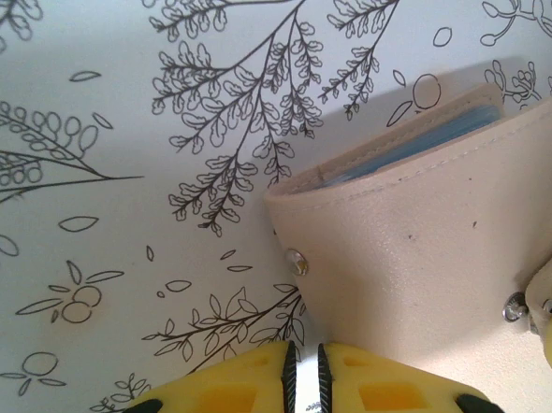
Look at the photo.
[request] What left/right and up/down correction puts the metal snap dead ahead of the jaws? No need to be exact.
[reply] 0 cm to the left, 3 cm up
